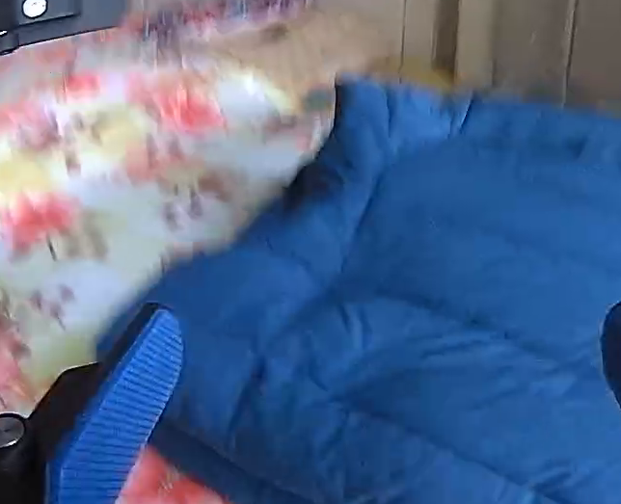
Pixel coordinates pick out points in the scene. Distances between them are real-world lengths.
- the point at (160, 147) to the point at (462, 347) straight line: 44.5 cm
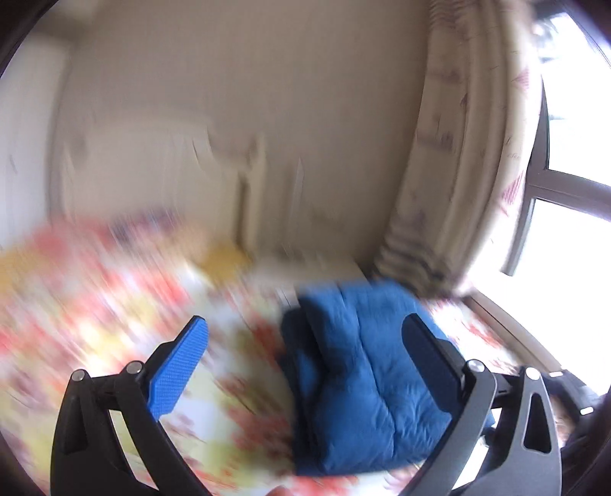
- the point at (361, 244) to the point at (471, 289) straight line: 73.5 cm
